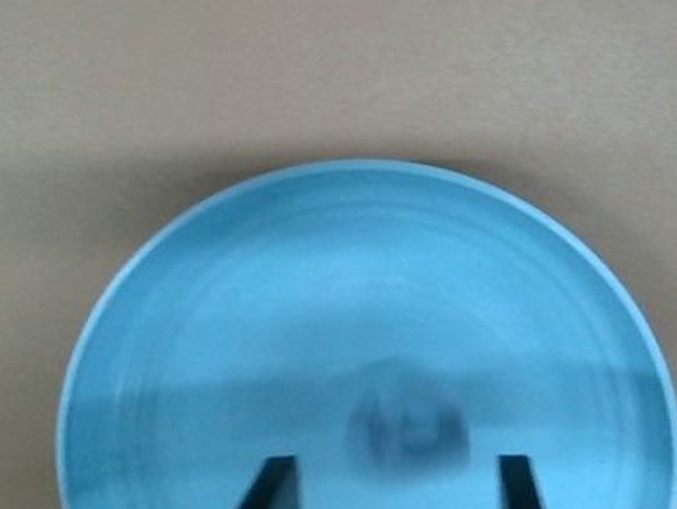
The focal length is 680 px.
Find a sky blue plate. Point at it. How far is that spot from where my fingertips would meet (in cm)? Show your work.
Where the fingertips would meet: at (397, 487), depth ≈ 16.4 cm
Sky blue plate: at (390, 323), depth ≈ 22.5 cm
Forward = object depth − fingertip depth = 22.5 − 16.4 = 6.1 cm
Right of the fingertips ≈ -0.6 cm
Down from the fingertips ≈ -3.2 cm
Straight-line distance = √(forward² + right² + down²) = √(6.1² + (-0.6)² + (-3.2)²) = 6.9 cm
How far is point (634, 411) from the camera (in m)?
0.22
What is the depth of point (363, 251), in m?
0.22
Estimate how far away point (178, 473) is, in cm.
23.1
